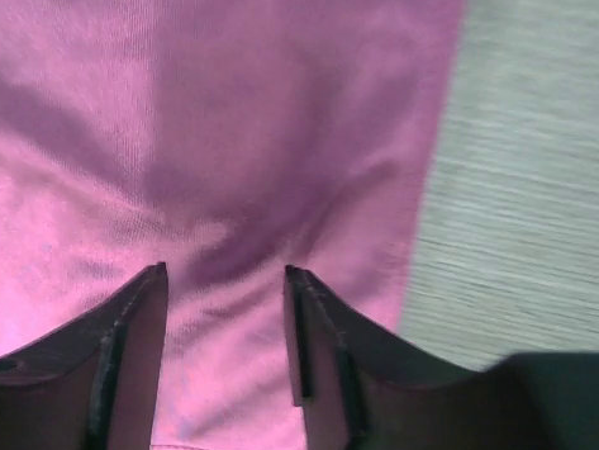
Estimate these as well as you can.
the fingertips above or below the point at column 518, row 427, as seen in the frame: Above
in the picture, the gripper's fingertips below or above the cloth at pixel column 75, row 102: Below
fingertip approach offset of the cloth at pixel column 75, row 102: 3.9 cm
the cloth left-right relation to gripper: Left
